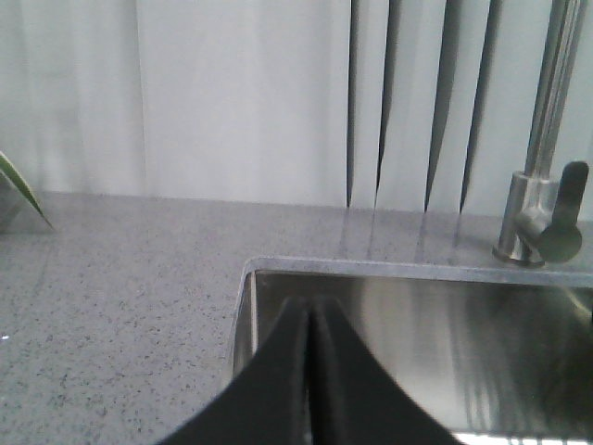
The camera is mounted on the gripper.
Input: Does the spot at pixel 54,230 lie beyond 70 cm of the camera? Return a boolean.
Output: false
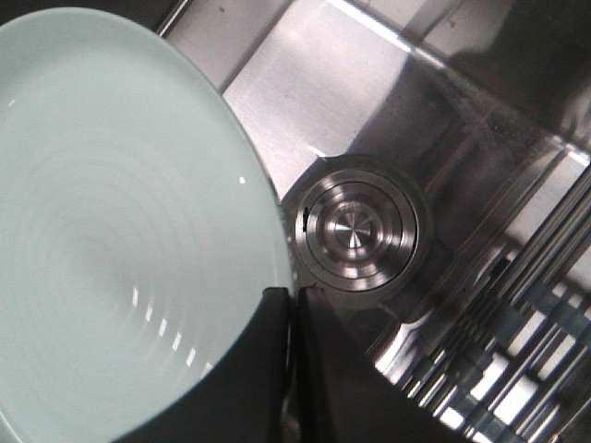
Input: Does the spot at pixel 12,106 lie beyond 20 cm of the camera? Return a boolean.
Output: false
